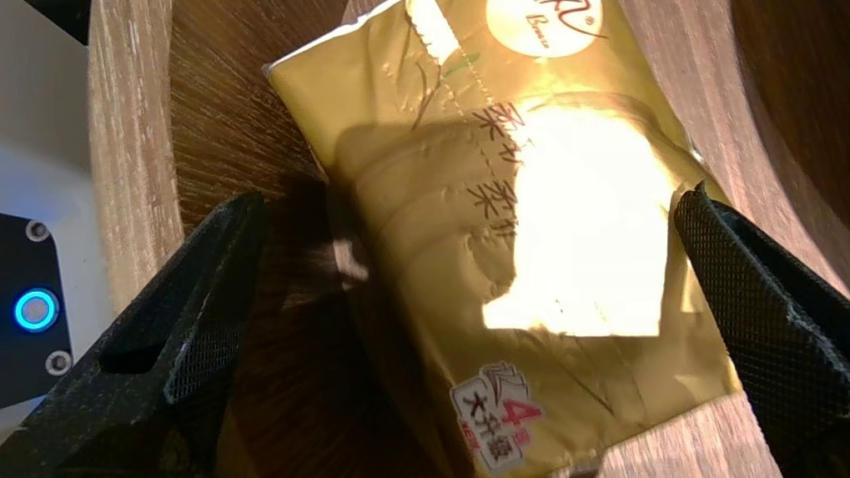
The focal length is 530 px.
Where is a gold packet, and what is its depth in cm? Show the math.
Pixel: (495, 133)
Edge pixels: (389, 288), (683, 131)
Size in pixels = sqrt((683 - 389)^2 + (288 - 131)^2) = 333 px
Real size ≈ 8.0 cm
Depth = focal length * real size / size in pixels = 530 * 8.0 / 333 = 12.7 cm
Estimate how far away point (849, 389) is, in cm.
6.0
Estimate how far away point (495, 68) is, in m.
0.129
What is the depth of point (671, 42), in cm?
19.1
